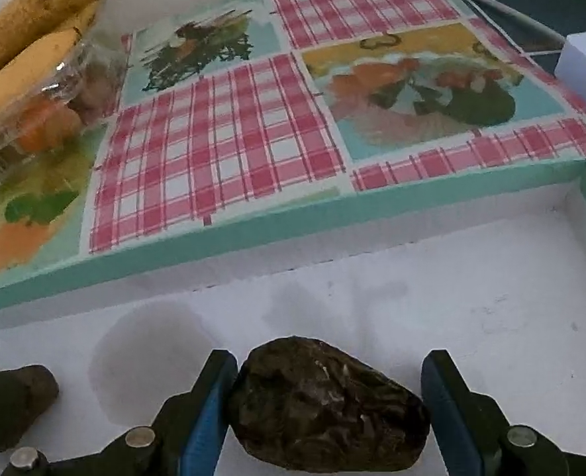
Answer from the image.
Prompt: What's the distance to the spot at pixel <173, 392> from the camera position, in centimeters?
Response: I'd estimate 13.3 cm.

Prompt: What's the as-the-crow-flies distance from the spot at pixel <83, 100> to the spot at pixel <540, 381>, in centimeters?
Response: ~27.4 cm

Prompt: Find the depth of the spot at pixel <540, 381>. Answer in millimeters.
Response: That's 110 mm.

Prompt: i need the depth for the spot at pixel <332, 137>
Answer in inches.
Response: Around 7.0 in.

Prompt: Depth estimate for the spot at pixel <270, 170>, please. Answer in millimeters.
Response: Approximately 174 mm.

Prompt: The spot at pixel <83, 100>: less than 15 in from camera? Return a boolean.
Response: True

